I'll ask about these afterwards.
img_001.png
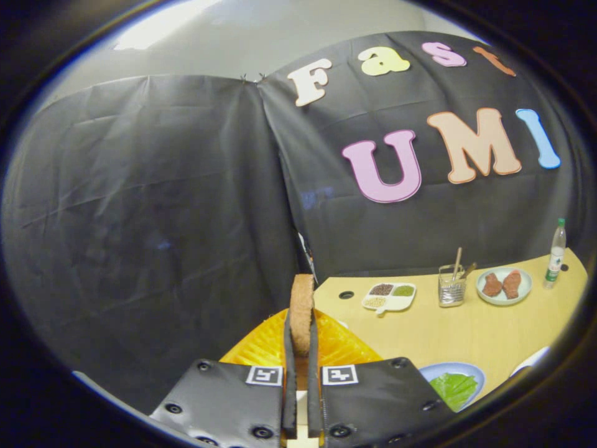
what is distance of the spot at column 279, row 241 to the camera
Close to 0.928m.
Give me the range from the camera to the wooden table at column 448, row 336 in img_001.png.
The wooden table at column 448, row 336 in img_001.png sits about 0.308m away.
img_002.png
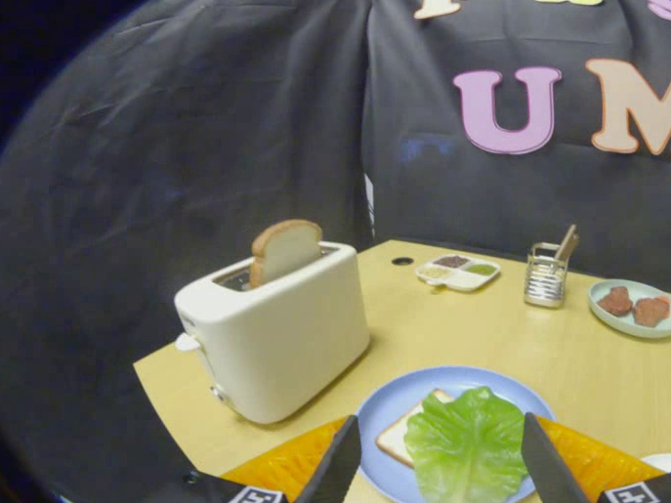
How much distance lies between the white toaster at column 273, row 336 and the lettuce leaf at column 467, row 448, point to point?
Close to 0.222m.
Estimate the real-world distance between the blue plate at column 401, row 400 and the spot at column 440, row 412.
Estimated: 0.055m.
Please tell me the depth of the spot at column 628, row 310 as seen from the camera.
0.386m or so.
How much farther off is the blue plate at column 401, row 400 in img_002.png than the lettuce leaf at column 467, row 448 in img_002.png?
It's 0.099m farther away.
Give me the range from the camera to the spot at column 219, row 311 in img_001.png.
Looks like 0.624m.
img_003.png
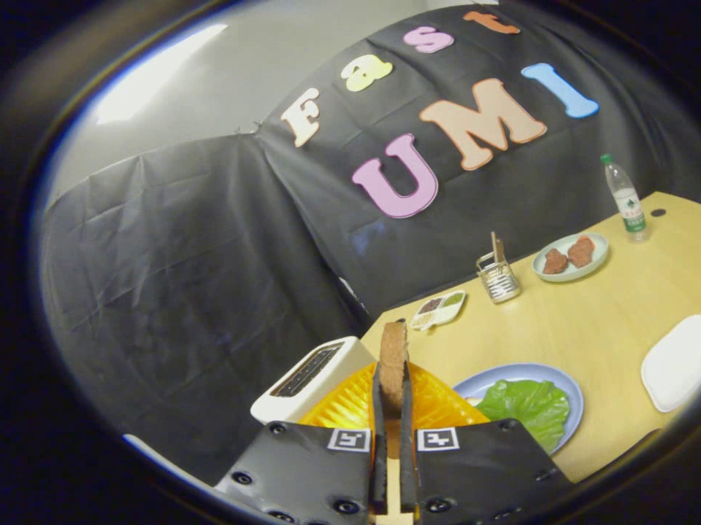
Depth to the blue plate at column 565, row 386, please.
Estimated at 0.152m.
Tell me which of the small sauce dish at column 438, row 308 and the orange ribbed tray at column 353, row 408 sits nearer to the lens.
I'd say the orange ribbed tray.
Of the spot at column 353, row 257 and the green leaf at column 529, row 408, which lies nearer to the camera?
Going with the green leaf at column 529, row 408.
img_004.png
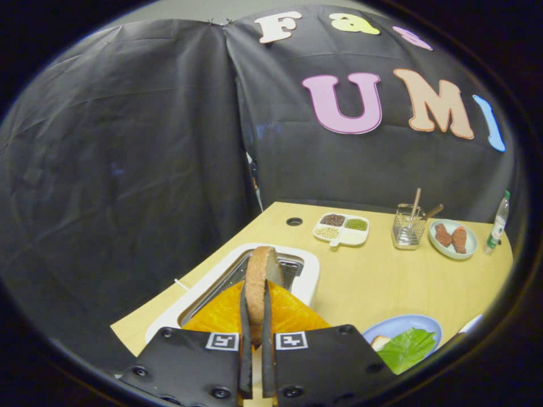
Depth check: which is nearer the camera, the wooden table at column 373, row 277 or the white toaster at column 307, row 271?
The white toaster, it seems.
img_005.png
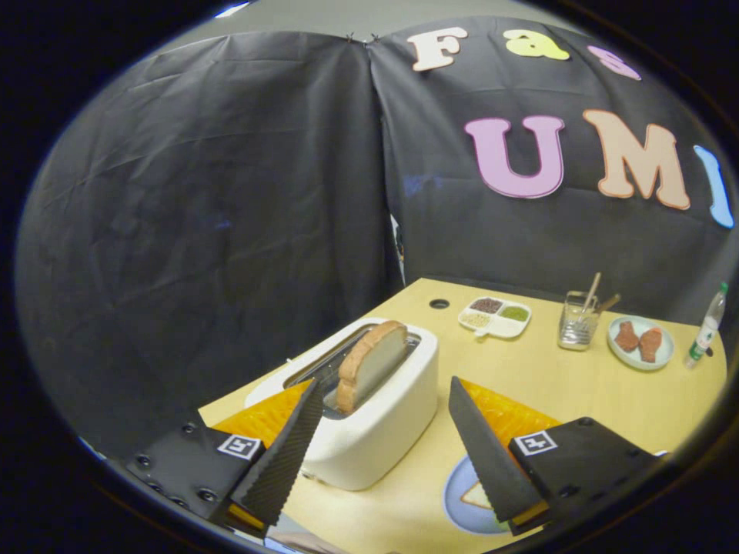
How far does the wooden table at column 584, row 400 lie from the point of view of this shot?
Estimated at 0.251m.
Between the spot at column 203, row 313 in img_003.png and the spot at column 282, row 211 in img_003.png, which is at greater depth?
The spot at column 282, row 211 in img_003.png.
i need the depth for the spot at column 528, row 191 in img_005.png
I'd estimate 0.646m.
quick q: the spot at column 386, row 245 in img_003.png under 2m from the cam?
yes
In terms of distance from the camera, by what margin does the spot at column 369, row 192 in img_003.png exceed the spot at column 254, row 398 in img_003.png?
0.389m behind.
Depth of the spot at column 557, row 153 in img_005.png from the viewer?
0.515m, roughly.
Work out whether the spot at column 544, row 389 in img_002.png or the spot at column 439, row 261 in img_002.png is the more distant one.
I'd go with the spot at column 439, row 261 in img_002.png.
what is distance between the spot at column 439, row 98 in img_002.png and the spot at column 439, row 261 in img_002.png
0.635m
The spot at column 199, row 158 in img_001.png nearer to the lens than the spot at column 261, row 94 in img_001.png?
yes
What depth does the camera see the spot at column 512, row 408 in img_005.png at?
It's about 0.090m away.
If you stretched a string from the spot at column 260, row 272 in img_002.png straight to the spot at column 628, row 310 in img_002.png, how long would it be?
0.602m or so.
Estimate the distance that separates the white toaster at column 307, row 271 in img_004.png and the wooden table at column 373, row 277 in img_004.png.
Just about 0.268m.
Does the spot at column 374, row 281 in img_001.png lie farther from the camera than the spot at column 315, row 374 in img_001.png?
yes
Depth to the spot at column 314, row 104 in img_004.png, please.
It's 0.697m away.
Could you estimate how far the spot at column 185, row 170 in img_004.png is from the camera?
0.601m.
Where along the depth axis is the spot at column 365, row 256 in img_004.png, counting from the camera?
I'd estimate 0.408m.
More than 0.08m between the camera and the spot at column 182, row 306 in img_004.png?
yes
